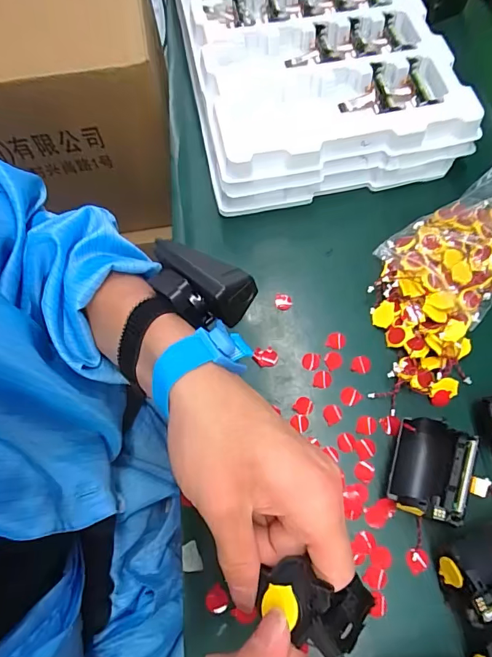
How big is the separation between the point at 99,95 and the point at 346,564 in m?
0.511

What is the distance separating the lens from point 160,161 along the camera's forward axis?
0.570m

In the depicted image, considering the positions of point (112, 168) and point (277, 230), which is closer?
point (277, 230)

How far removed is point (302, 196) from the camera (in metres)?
0.436

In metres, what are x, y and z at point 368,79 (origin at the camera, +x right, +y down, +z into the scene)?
(0.123, -0.241, 0.426)

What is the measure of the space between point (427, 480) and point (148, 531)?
28.0cm

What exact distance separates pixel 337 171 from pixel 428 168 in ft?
0.306

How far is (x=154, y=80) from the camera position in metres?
0.491

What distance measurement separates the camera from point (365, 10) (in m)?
0.456

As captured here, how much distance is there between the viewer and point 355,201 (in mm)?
442

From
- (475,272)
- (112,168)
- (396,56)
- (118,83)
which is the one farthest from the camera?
(112,168)

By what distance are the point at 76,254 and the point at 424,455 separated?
1.000ft

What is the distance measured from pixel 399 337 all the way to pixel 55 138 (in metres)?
0.458

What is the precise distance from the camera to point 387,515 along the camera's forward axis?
0.317 meters

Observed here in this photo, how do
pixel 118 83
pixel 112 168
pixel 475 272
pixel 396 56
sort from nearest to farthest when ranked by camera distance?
pixel 475 272 < pixel 396 56 < pixel 118 83 < pixel 112 168

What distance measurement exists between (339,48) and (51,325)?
15.78 inches

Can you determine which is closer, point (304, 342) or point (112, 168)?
point (304, 342)

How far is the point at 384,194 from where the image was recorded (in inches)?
17.54

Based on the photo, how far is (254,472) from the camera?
7.41 inches

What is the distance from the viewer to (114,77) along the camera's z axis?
0.469 meters

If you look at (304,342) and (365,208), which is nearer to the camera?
(304,342)

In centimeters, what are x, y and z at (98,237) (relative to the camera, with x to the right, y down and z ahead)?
(-10.0, -6.1, 30.0)

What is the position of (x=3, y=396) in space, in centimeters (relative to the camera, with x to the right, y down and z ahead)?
(-15.1, 4.4, 27.0)
